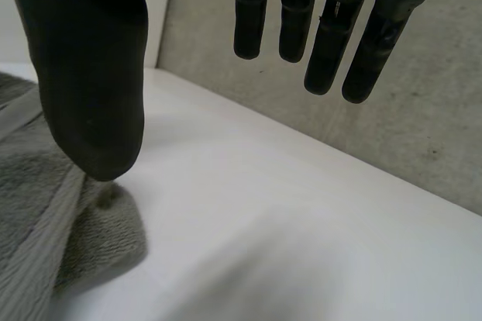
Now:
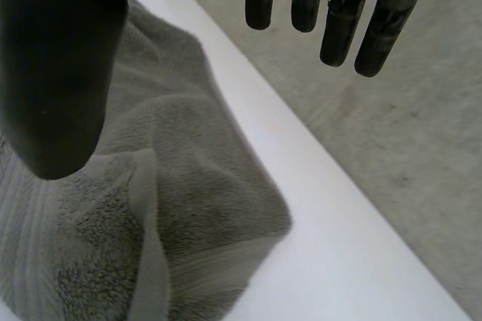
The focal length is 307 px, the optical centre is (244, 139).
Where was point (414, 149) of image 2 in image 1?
[429, 122]
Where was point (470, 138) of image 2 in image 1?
[473, 93]
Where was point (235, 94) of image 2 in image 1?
[256, 140]
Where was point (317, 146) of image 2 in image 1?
[343, 156]
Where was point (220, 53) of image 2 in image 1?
[223, 110]
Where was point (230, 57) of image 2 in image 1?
[232, 111]
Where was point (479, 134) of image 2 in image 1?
[479, 87]
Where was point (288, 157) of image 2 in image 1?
[329, 175]
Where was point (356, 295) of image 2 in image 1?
[456, 269]
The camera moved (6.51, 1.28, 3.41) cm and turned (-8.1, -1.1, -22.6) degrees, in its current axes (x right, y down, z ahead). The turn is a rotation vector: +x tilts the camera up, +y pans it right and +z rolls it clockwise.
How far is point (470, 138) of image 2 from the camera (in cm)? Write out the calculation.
In image 1: (473, 93)
Lens distortion: small
With the camera's turn undone = (473, 93) rotated by (8.1, 1.1, 22.6) degrees = (493, 144)
Shift in x = 493 - 470 = 23 px
Pixels from centre = 493 - 244 = 249 px
Depth = (focal length * move right - pixels from centre * move ahead) / shift = (307 * 6.51 - 249 * 3.41) / 23 = (1998.57 - 849.09) / 23 = 1149.48 / 23 = 50.0 cm
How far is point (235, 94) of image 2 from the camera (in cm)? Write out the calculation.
In image 1: (256, 140)
Lens distortion: small
With the camera's turn undone = (256, 140) rotated by (8.1, 1.1, 22.6) degrees = (269, 103)
Shift in x = 269 - 235 = 34 px
Pixels from centre = 269 - 244 = 25 px
Depth = (focal length * move right - pixels from centre * move ahead) / shift = (307 * 6.51 - 25 * 3.41) / 34 = (1998.57 - 85.25) / 34 = 1913.32 / 34 = 56.3 cm
